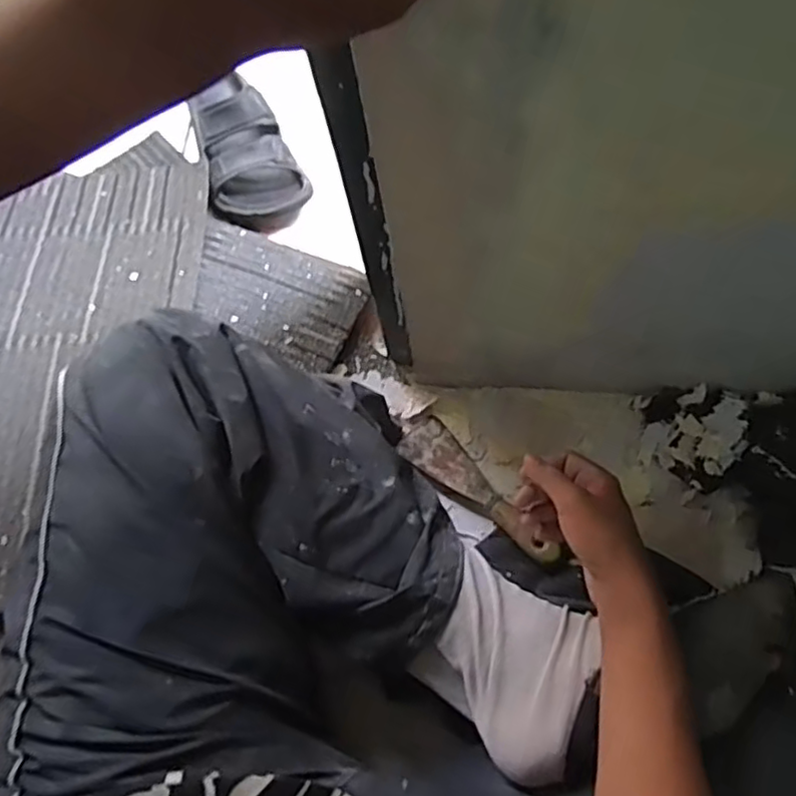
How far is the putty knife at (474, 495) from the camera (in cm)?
67.9
